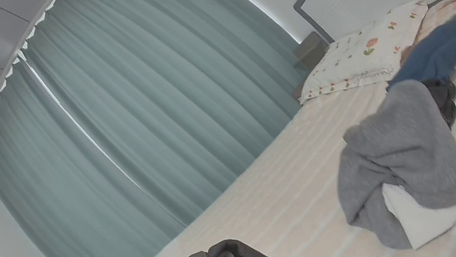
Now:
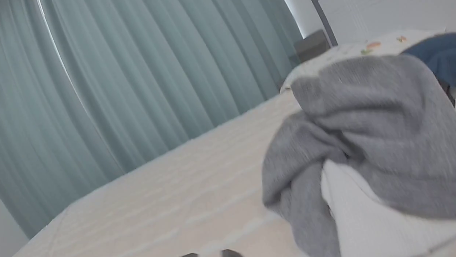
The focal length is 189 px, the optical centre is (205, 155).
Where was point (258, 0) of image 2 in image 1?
[246, 26]
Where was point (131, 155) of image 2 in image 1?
[185, 207]
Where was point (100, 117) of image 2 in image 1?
[145, 180]
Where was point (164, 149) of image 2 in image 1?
[215, 191]
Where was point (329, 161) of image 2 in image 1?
[385, 185]
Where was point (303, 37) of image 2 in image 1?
[300, 43]
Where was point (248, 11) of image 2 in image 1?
[241, 40]
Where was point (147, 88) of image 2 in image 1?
[180, 141]
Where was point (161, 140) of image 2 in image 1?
[208, 183]
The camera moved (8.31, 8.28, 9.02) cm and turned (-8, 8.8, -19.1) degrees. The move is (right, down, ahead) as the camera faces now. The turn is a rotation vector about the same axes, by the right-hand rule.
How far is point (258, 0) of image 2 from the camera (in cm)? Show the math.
Same point in image 1: (246, 26)
Lens distortion: too large to triangulate
Depth by eye ≈ 112.6 cm
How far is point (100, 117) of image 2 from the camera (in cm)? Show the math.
Same point in image 1: (145, 180)
Lens distortion: too large to triangulate
Depth by eye ≈ 128.5 cm
